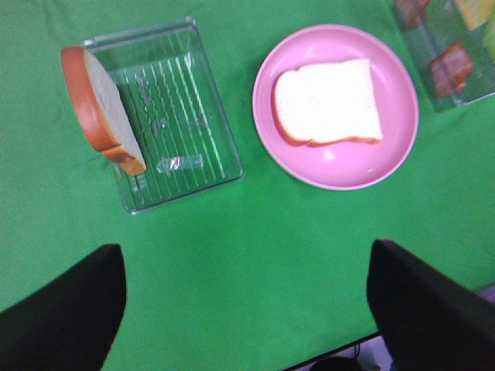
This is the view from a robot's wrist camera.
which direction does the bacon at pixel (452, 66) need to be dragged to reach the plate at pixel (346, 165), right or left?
Left.
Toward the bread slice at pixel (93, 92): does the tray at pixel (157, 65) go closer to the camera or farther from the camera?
Closer.
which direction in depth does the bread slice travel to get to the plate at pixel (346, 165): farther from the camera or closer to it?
Farther.
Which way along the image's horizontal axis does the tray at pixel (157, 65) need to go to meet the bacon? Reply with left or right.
Right.
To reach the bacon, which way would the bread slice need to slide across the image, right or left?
Right.
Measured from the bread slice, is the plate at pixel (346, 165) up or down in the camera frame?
Down.
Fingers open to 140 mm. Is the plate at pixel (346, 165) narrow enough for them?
No.
